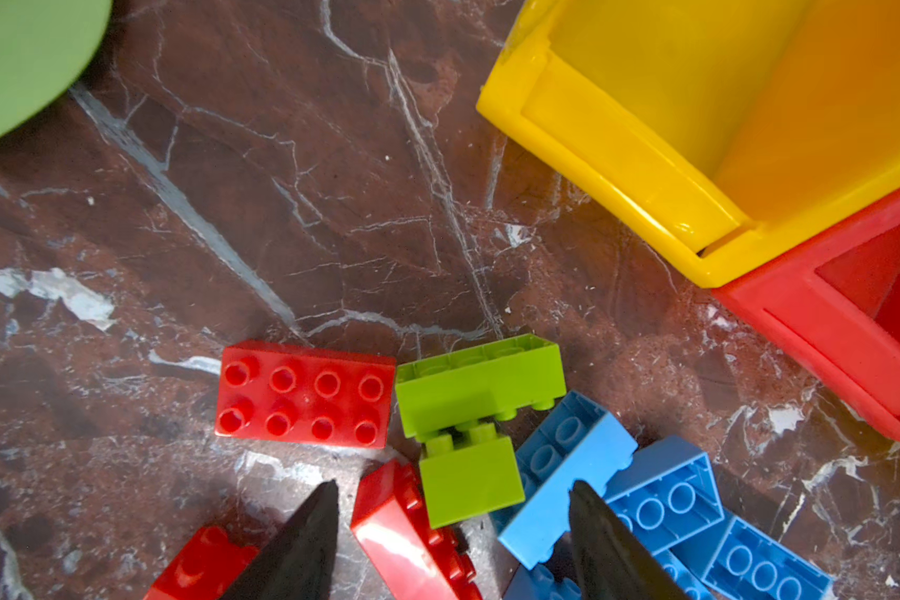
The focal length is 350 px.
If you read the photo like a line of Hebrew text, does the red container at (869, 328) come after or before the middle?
before
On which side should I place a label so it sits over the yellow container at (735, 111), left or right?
right
